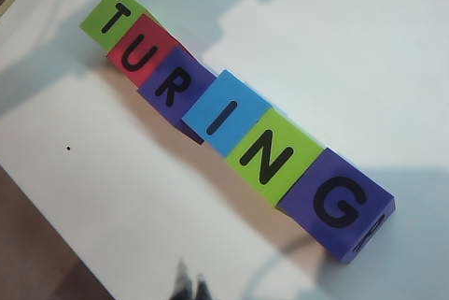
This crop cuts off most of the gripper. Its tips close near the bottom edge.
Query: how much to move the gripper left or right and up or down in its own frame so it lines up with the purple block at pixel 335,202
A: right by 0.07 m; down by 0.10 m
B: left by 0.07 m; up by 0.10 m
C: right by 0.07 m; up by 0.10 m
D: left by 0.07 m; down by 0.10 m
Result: A
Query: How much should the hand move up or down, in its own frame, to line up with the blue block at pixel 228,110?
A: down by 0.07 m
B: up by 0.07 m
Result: A
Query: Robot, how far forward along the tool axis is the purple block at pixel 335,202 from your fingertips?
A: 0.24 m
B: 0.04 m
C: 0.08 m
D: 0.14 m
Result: D
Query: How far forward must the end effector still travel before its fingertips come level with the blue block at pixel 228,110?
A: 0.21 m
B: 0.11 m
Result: A
